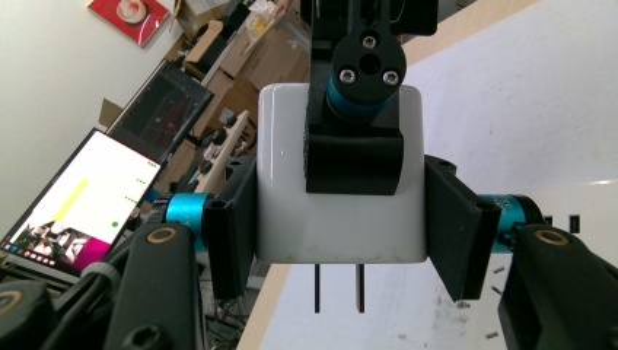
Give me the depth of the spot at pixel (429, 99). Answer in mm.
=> Maybe 417 mm.
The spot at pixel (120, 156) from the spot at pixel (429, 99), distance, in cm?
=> Best guess: 146.7 cm.
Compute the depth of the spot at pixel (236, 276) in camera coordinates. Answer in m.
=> Roughly 0.075 m from the viewpoint.
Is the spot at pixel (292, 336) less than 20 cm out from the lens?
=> No.
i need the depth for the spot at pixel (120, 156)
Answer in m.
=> It's about 1.458 m away.
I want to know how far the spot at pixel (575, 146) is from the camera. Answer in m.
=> It's 0.245 m away.
